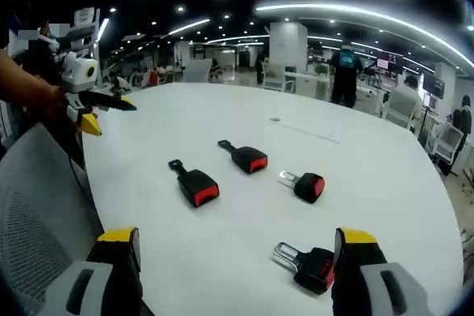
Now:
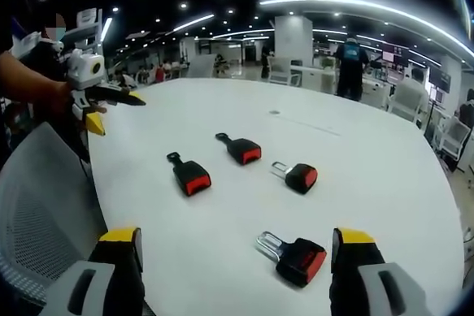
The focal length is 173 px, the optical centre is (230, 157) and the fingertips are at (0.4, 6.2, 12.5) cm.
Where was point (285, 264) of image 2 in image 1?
[304, 273]
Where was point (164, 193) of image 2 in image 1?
[169, 203]
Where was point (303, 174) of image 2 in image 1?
[312, 183]
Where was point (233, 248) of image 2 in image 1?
[249, 261]
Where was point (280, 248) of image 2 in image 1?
[297, 259]
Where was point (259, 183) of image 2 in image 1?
[267, 192]
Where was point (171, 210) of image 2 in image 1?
[178, 221]
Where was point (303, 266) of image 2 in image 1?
[322, 274]
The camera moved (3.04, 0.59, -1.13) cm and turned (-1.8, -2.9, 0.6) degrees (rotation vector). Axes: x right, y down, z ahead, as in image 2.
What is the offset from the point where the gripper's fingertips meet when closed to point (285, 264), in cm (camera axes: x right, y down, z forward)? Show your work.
In image 1: (304, 273)
Lens distortion: too large to triangulate
Depth by eye ≈ 15.8 cm
Right of the camera ≈ 6.1 cm
Down from the camera ≈ 11.9 cm
From the fingertips = (right, down, depth) - fingertips = (6.1, 11.9, 15.8) - (0.4, 6.2, 12.5) = (5.7, 5.7, 3.3) cm
Between the fingers? no
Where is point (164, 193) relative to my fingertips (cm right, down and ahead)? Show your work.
In image 1: (169, 203)
Lens distortion: small
Corrected for the turn = (169, 203) rotated by (1.8, 2.9, -0.6) degrees = (180, 197)
Parallax in x = 180 - 164 = 16 px
Pixels from centre = 180 - 230 = -50 px
Depth = (focal length * move right - pixels from centre * move ahead) / parallax = (173 * 3.04 - (-50) * (-1.13)) / 16 = (525.92 - 56.5) / 16 = 469.42 / 16 = 29.3 cm
Right of the camera ≈ -12.0 cm
Down from the camera ≈ 6.7 cm
From the fingertips = (right, down, depth) - fingertips = (-12.0, 6.7, 29.3) - (0.4, 6.2, 12.5) = (-12.4, 0.5, 16.8) cm
Between the fingers? no
